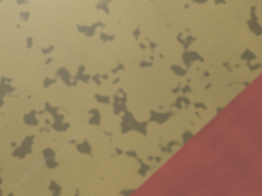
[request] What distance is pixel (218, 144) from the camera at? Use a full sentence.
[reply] Relative to the camera, pixel (218, 144) sits at a depth of 217 mm.
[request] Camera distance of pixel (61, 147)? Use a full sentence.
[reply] In camera coordinates, pixel (61, 147) has a depth of 215 mm.
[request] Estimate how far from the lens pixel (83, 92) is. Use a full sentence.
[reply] Pixel (83, 92) lies at roughly 222 mm from the camera.
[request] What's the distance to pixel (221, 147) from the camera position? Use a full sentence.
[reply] From the viewpoint of this photo, pixel (221, 147) is 217 mm away.
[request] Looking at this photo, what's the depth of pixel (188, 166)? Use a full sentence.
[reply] The image puts pixel (188, 166) at a depth of 214 mm.
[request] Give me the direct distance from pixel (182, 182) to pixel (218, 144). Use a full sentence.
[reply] Measured in 3D, the distance from pixel (182, 182) to pixel (218, 144) is 15 mm.
